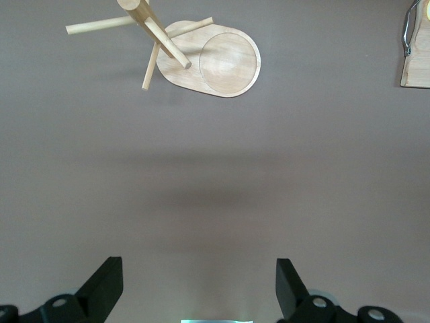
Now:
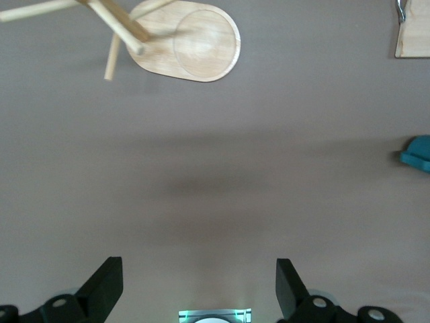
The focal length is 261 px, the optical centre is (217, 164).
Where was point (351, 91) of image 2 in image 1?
[359, 114]
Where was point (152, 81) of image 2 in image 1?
[176, 94]
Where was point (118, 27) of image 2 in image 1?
[169, 44]
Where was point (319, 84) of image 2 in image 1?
[330, 106]
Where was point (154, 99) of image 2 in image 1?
[177, 111]
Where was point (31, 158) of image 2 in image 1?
[54, 158]
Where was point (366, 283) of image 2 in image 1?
[368, 301]
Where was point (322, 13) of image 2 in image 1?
[336, 43]
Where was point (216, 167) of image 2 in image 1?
[229, 177]
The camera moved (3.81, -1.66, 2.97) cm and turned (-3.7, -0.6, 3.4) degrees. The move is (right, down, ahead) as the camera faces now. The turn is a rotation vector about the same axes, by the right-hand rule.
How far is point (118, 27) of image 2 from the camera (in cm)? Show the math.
In image 1: (169, 44)
Lens distortion: small
Without the rotation = (169, 44) rotated by (3.7, 0.6, -3.4) degrees = (163, 26)
Shift in x = 163 − 118 = 45 px
Pixels from centre = 163 − 217 = -54 px
Depth = (focal length × move right − pixels from centre × move ahead) / shift = (261 × 3.81 − (-54) × 2.97) / 45 = (994.41 − (-160.38)) / 45 = 1154.79 / 45 = 25.7 cm
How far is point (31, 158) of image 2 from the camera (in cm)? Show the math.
In image 1: (54, 158)
Lens distortion: small
Without the rotation = (54, 158) rotated by (3.7, 0.6, -3.4) degrees = (57, 151)
Shift in x = 57 − 31 = 26 px
Pixels from centre = 57 − 217 = -160 px
Depth = (focal length × move right − pixels from centre × move ahead) / shift = (261 × 3.81 − (-160) × 2.97) / 26 = (994.41 − (-475.2)) / 26 = 1469.61 / 26 = 56.5 cm
